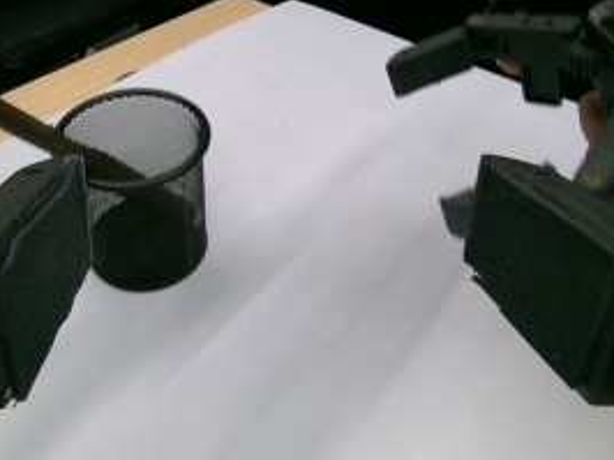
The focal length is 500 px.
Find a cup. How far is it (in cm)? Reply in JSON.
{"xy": [144, 125], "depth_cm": 32.7}
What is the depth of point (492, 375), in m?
0.291
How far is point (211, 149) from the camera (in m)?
0.433
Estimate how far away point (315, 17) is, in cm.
62.5
